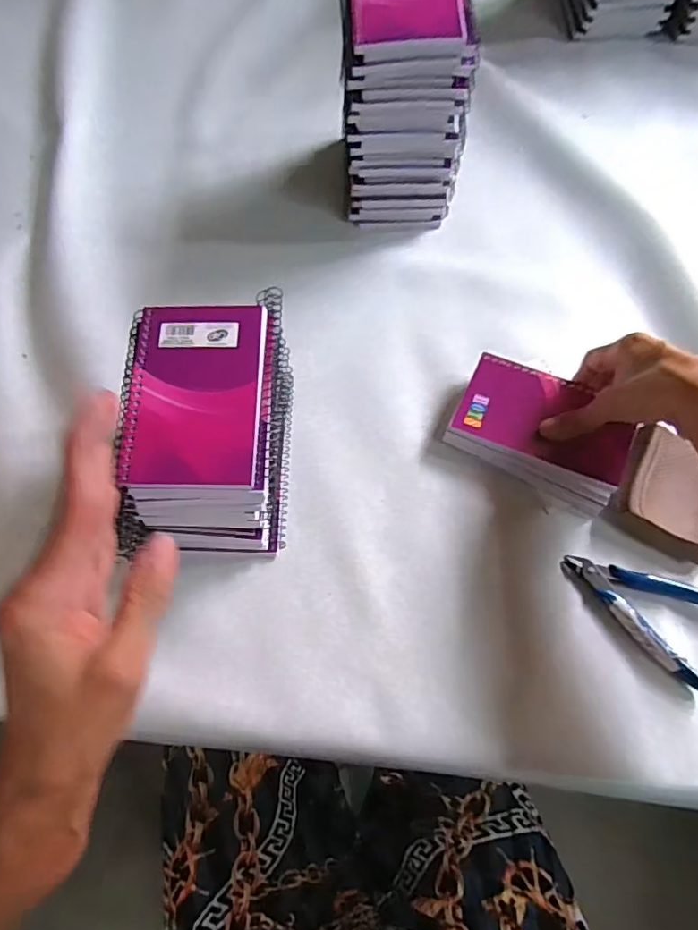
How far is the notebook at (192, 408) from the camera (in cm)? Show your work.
Edges: (193, 307), (193, 488)
Physical size ≈ 11.2 cm
Size in pixels = 488 - 307 = 181 px
Focal length ≈ 530 px
Distance = focal length * physical size / size in pixels = 530 * 11.2 / 181 = 32.8 cm
